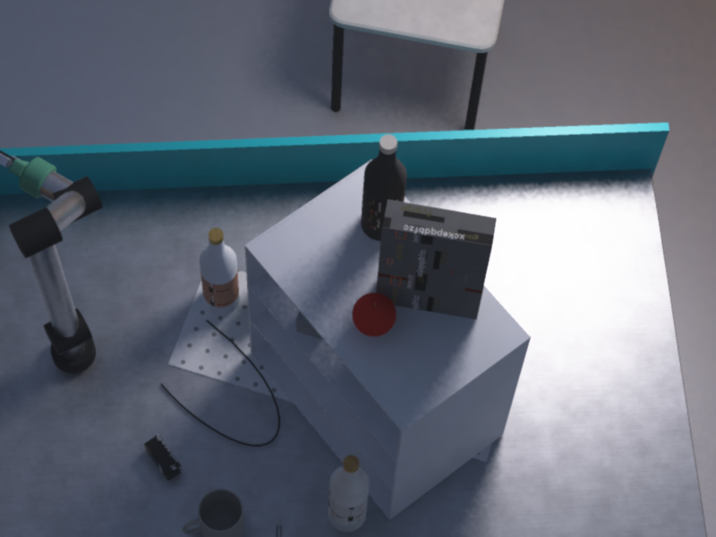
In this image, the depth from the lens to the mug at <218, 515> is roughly 362 cm.
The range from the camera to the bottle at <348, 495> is 344 cm.
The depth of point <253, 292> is 348 cm.
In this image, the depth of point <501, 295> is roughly 386 cm.
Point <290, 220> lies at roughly 336 cm from the camera.
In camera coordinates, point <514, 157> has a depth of 393 cm.
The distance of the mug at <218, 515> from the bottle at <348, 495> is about 32 cm.
